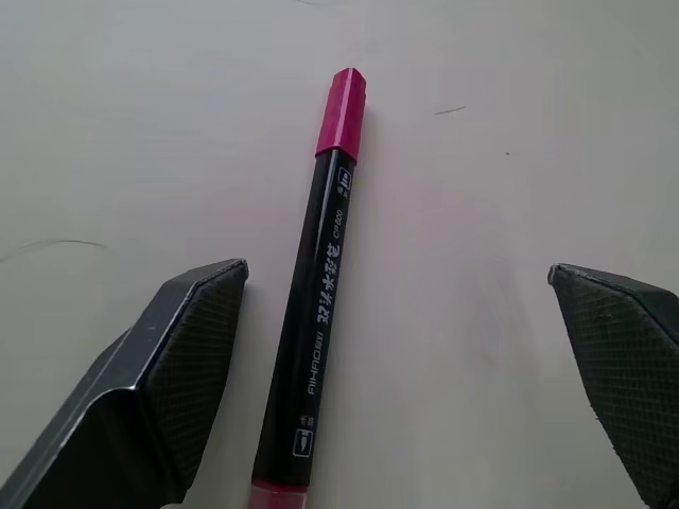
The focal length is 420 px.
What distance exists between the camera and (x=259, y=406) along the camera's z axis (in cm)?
9.7

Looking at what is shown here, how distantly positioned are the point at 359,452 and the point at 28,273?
0.086 metres

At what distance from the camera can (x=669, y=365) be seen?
0.063m

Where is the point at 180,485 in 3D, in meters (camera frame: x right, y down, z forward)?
(-0.024, 0.037, 0.066)

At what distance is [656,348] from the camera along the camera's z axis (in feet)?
0.214

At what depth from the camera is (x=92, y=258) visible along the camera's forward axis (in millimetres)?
97

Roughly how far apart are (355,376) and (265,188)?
56 mm

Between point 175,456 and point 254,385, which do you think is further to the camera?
point 254,385

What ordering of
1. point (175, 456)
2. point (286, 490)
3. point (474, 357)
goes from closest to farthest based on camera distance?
point (175, 456) → point (286, 490) → point (474, 357)

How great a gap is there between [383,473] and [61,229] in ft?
0.312

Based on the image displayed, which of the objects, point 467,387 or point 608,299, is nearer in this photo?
point 608,299

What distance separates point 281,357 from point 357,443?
0.028 meters

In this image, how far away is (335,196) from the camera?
108 millimetres

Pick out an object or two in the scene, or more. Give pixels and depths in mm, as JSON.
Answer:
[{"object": "marker", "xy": [318, 306], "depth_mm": 97}]

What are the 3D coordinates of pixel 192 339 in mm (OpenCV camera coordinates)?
(-23, 14, 69)

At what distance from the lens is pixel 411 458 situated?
10.0cm

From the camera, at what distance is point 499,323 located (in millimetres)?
115

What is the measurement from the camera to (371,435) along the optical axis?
0.100m
